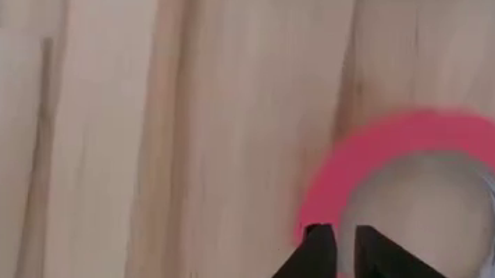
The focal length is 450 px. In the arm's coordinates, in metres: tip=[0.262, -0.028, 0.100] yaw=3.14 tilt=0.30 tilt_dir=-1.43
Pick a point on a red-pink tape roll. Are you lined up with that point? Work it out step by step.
Red-pink tape roll: at (441, 214)
Spot straight below the gripper: (338, 202)
Gap right in the picture ≈ 0.052 m
Gap up in the picture ≈ -0.009 m
Picture right, in the arm's axes = (cos(yaw), sin(yaw)) = (cos(3.14), sin(3.14)) = (-1.000, 0.002)
Picture up, in the arm's axes = (-sin(yaw), cos(yaw)) = (-0.002, -1.000)
Move = gap right * picture right + gap up * picture up = 0.052 * (-1.000, 0.002) + (-0.009) * (-0.002, -1.000) = (-0.052, 0.009) m
Target = tip + move = (0.262, -0.028) + (-0.052, 0.009) = (0.210, -0.019) m
Length of the move = sqrt((-0.052)^2 + 0.009^2) = 0.053 m
Lined up (within 0.02 m)? 0.053 >= 0.02, so no
